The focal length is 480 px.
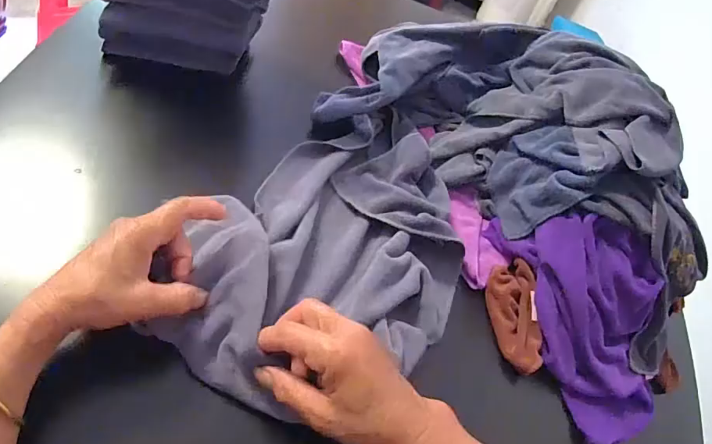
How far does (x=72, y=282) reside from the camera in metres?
0.26

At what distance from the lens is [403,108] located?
22.73 inches

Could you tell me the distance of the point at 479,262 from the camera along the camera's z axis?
1.599ft

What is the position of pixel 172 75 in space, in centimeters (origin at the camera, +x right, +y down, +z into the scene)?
(-25.7, -22.8, 65.1)

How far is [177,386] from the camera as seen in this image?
0.32 metres

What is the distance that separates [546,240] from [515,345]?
11.2 cm

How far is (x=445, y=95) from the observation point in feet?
1.93

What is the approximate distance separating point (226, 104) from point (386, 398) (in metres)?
0.56

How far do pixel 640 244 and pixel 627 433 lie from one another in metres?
0.20

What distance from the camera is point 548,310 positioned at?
444mm

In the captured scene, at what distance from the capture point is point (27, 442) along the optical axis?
0.26 meters

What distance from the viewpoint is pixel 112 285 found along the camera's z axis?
0.877 ft

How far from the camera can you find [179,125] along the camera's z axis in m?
0.70

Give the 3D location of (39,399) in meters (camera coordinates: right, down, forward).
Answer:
(-0.233, 0.123, 0.279)

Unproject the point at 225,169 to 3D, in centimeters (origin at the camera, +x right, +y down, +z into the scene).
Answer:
(-21.0, -9.1, 77.0)
